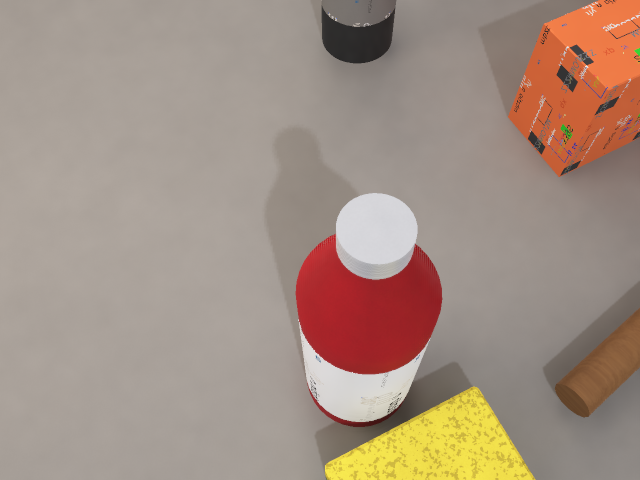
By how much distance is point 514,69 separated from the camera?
0.518 metres

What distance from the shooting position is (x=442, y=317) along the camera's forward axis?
1.367 feet

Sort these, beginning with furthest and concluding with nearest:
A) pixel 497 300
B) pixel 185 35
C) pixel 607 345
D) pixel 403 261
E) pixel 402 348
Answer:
pixel 185 35 > pixel 497 300 > pixel 607 345 > pixel 402 348 > pixel 403 261

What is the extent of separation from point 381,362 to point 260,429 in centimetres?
14.7

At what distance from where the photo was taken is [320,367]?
0.995 feet

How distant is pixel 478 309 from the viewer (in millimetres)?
419

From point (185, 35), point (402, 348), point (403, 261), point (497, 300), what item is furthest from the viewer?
point (185, 35)

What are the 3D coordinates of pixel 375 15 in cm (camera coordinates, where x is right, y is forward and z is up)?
(4.3, 48.2, 17.3)

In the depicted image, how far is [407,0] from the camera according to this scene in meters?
0.558

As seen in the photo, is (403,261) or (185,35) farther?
(185,35)

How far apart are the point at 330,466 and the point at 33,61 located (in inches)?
16.39

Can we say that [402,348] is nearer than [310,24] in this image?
Yes

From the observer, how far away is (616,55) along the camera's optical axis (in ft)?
1.296

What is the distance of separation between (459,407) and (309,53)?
0.319 m

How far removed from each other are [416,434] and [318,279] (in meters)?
0.140

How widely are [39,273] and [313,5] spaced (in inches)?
12.72

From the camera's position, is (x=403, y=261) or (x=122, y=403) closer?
(x=403, y=261)

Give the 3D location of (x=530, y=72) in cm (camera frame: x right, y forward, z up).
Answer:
(14.9, 44.4, 11.9)

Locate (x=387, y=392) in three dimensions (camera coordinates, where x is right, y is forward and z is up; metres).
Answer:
(0.034, 0.319, -0.078)

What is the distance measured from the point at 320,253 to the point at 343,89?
0.895 ft

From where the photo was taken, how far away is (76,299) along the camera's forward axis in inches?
16.84

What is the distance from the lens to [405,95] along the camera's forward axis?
0.507 m

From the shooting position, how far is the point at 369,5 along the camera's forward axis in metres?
0.471
